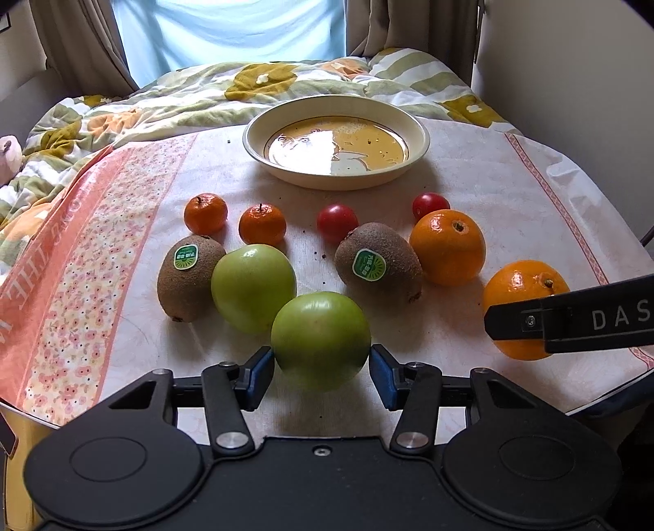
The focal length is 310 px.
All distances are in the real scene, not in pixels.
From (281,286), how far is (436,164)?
0.246 m

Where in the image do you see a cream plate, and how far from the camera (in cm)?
(417, 136), 30.0 cm

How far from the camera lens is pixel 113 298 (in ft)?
0.720

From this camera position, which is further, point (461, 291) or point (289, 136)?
point (289, 136)

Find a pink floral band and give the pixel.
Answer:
(77, 286)

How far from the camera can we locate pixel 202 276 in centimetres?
19.0

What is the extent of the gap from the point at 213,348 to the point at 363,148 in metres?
0.260

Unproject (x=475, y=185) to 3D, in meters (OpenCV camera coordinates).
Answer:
(0.168, -0.107, 0.291)

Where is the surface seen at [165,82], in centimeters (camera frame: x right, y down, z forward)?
(-69.9, -89.7, 100.6)

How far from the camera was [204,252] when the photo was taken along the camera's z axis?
0.652 ft

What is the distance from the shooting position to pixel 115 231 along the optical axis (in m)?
0.267

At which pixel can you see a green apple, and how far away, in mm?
(321, 340), 128 mm

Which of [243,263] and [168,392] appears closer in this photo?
[168,392]

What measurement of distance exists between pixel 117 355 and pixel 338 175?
0.228 m

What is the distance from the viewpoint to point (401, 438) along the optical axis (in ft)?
0.202

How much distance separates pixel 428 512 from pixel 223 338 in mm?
181

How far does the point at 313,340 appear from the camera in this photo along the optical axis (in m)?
0.128

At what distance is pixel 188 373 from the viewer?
0.605 feet

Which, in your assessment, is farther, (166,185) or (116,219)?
(166,185)

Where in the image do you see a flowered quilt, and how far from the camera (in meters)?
(245,90), 0.847 meters

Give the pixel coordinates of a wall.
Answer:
[572,81]

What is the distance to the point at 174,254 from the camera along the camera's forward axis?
0.641ft
